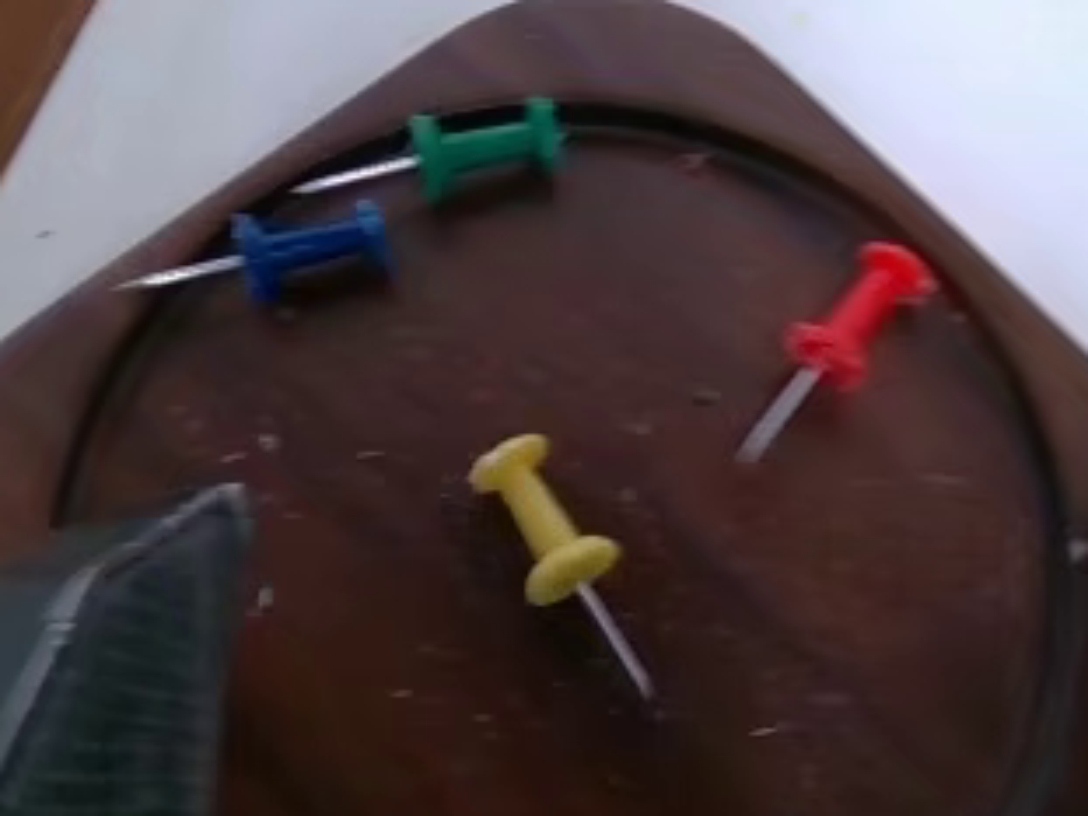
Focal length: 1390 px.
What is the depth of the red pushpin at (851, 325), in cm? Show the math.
True size ≈ 2.3 cm
Opposite edges: (739, 450), (915, 256)
Size in pixels = √((915 - 739)² + (450 - 256)²) = 262 px
Depth = focal length · true size / size in pixels = 1390 · 2.3 / 262 = 12.2 cm
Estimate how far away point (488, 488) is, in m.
0.118
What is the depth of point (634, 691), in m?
0.113
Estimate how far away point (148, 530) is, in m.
0.088
